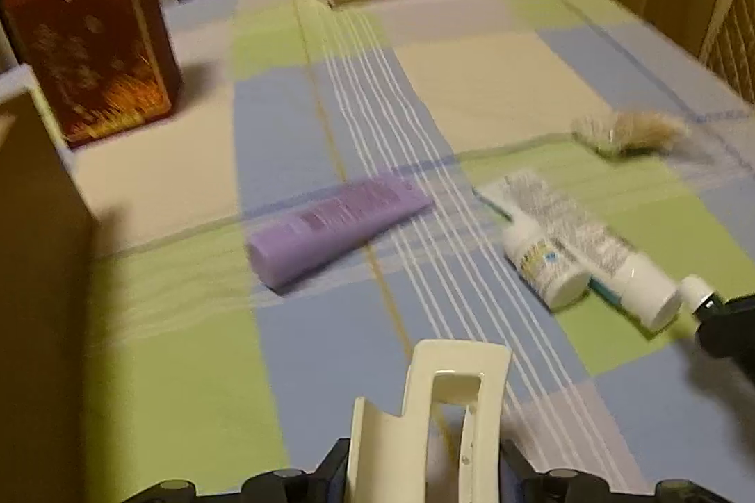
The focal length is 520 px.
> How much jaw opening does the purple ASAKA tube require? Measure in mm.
About 32 millimetres.
